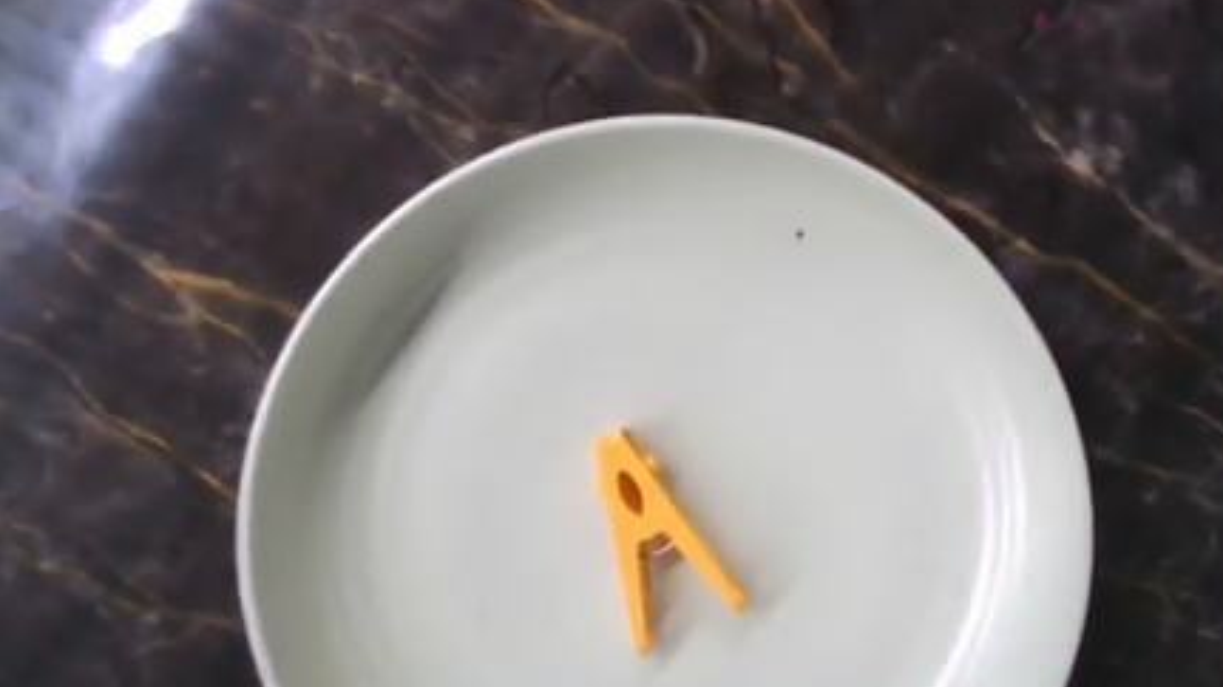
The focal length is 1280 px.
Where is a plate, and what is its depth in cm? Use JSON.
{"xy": [662, 276], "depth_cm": 31.9}
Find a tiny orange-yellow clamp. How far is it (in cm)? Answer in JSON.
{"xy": [642, 506], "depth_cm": 32.0}
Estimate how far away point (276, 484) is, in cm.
29.9
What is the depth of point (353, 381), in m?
0.309
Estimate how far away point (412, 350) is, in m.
0.315
